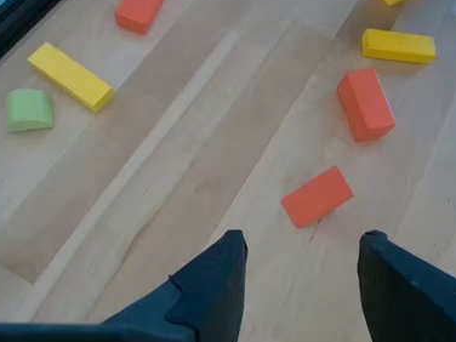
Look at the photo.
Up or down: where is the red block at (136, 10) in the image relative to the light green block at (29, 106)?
up
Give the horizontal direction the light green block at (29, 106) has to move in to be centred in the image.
right
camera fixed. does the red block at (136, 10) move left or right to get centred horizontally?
right
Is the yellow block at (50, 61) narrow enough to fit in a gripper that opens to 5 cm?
yes
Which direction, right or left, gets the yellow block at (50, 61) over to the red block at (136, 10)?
right
